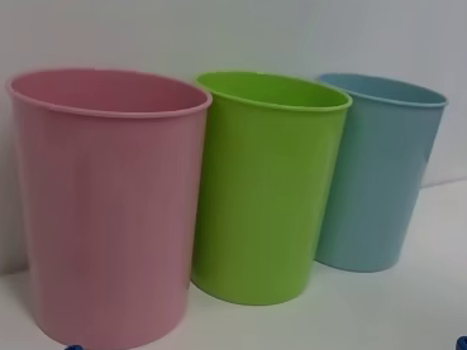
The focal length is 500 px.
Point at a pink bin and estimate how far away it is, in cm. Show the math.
Position in the image: (106, 201)
Endpoints: (23, 209), (196, 209)
Apparent size = 196 - 23 = 173 px
Real size ≈ 14.4 cm
Depth = focal length · real size / apparent size = 500 · 14.4 / 173 = 41.6 cm
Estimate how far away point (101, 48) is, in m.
0.493
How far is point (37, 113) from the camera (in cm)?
35.2
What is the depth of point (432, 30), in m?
0.750
